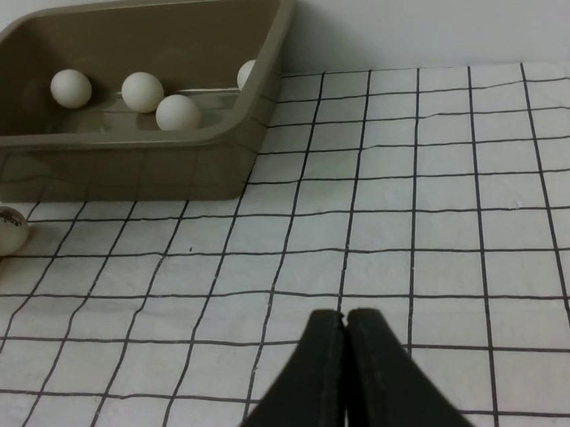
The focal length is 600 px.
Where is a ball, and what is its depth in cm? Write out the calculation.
Pixel: (70, 82)
Opposite edges: (71, 69), (71, 108)
Span in the image = 108 - 69 = 39 px
Physical span ≈ 4.0 cm
Depth = focal length × physical span / span in the image = 600 × 4.0 / 39 = 61.5 cm
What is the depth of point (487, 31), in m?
0.566
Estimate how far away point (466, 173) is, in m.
0.481
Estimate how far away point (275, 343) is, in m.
0.392
